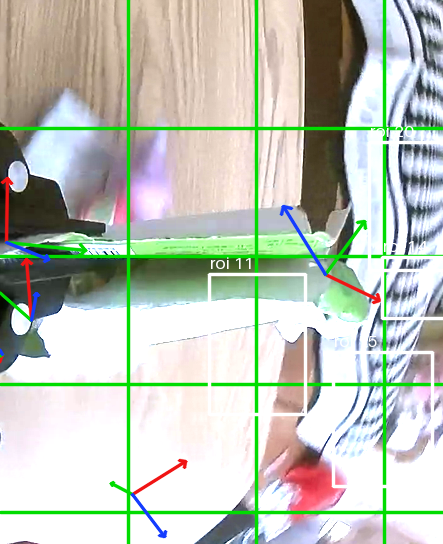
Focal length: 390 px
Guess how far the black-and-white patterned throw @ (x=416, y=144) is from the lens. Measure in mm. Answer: 719mm.
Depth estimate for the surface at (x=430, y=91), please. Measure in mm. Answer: 682mm.
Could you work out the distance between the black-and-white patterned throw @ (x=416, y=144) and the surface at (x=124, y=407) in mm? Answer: 749mm.
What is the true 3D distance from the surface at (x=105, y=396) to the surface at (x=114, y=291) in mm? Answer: 214mm.
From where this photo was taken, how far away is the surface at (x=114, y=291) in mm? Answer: 110mm.
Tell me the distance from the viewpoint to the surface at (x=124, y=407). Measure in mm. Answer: 309mm.
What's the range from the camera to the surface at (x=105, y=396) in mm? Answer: 291mm.
